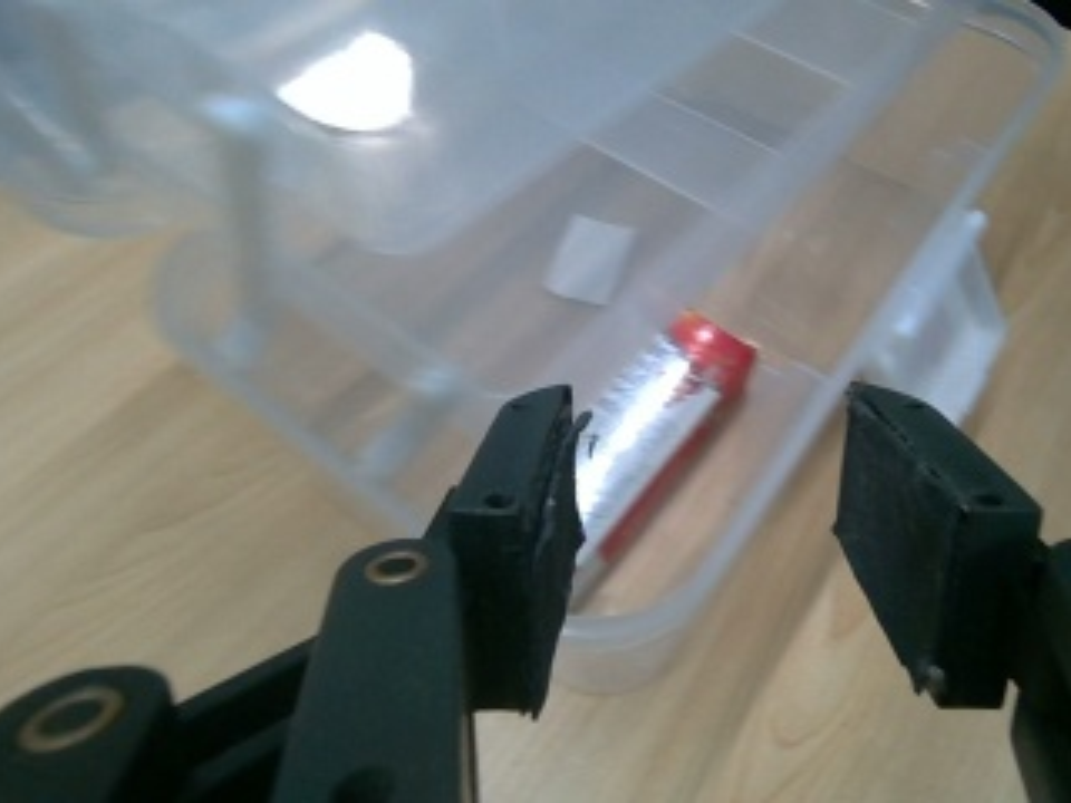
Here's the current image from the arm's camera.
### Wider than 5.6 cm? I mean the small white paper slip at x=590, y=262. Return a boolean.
false

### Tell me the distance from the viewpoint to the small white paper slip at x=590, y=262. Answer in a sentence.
From the lens, the small white paper slip at x=590, y=262 is about 35.7 cm away.

